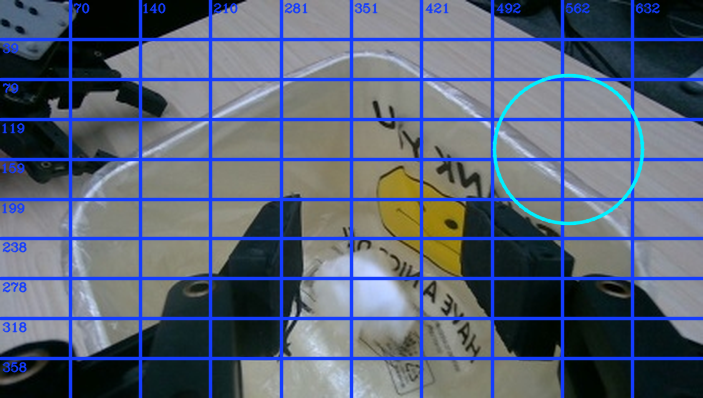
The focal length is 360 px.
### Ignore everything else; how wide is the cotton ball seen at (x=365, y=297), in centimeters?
5.2 cm

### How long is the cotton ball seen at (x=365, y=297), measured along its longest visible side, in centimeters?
7.5 cm

